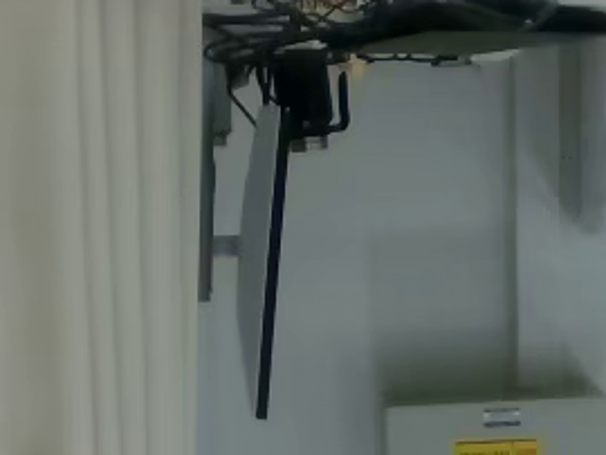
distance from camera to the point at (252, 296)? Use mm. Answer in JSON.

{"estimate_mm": 1813}

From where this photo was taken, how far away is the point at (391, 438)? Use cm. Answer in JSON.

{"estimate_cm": 344.2}

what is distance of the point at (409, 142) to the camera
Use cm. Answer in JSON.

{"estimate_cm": 340.6}

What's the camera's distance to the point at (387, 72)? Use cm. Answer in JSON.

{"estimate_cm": 339.5}

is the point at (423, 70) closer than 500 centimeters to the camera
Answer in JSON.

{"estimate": true}

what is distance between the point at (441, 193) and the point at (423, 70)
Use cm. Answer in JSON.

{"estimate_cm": 30.6}

